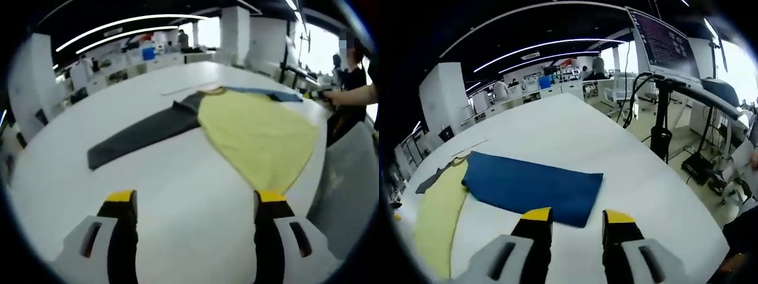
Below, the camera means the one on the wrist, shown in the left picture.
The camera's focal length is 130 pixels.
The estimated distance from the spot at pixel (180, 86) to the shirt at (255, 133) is 422 mm.
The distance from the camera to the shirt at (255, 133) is 288 mm.
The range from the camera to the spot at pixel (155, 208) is 171 mm.
